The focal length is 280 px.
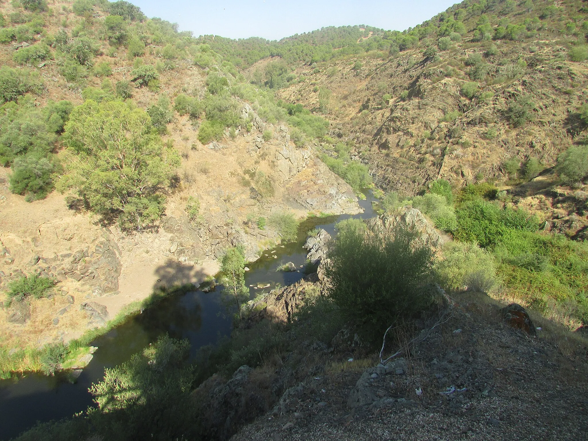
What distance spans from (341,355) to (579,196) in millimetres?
29063

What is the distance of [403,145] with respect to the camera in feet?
180

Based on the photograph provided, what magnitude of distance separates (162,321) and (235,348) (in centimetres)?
860

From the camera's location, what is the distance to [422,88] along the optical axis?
191ft

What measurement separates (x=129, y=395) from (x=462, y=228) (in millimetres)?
29396

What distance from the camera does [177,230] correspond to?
2845 centimetres

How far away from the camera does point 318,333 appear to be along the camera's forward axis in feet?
42.5

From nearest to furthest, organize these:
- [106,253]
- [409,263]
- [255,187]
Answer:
[409,263], [106,253], [255,187]

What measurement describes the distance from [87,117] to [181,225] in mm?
11951

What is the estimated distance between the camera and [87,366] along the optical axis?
55.8 ft

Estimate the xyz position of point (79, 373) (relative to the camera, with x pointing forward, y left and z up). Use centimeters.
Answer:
(1642, 1249, -891)

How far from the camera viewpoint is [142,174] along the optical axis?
990 inches

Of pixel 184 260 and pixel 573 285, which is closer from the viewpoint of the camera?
pixel 573 285

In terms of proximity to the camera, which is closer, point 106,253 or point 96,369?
point 96,369

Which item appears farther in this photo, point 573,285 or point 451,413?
point 573,285

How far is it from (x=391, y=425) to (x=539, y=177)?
3937cm

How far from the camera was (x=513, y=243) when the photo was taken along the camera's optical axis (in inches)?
937

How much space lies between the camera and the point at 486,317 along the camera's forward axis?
1055 centimetres

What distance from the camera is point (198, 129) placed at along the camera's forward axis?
37.9 m

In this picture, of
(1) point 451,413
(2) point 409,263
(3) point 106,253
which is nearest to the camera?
(1) point 451,413

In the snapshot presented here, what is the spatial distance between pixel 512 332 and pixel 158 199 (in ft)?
93.9

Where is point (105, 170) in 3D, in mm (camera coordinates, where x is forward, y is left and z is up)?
(23891, 15960, 4273)

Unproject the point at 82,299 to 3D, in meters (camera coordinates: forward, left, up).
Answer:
(20.81, 15.60, -5.80)
